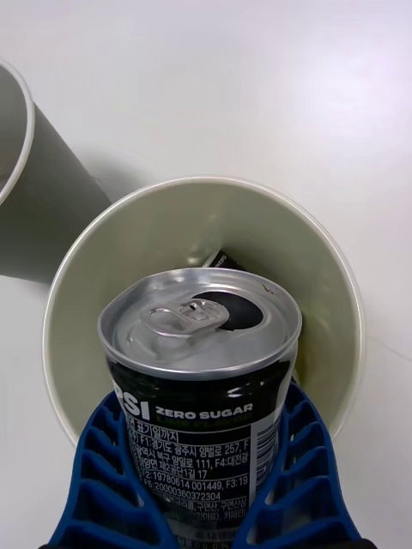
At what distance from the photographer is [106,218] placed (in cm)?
24.5

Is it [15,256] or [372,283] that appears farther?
[372,283]

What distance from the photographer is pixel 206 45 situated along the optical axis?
0.543 metres

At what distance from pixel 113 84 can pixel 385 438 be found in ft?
2.128

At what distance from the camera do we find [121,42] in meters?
0.582

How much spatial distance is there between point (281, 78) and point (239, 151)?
135 millimetres

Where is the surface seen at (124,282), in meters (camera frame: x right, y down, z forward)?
(-0.070, 0.005, 0.302)

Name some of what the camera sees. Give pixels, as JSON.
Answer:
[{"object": "can", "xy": [202, 377]}]

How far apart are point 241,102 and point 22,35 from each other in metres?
0.467

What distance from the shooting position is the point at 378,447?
0.375 meters

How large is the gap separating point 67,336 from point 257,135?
1.293 ft

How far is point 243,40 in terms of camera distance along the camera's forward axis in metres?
0.532

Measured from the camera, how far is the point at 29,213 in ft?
0.995

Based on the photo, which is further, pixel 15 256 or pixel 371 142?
pixel 371 142

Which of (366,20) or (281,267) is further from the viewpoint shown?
(366,20)

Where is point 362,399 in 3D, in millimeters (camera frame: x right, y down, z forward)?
(187, 143, 390)

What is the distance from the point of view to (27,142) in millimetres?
277

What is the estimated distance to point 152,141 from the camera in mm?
523
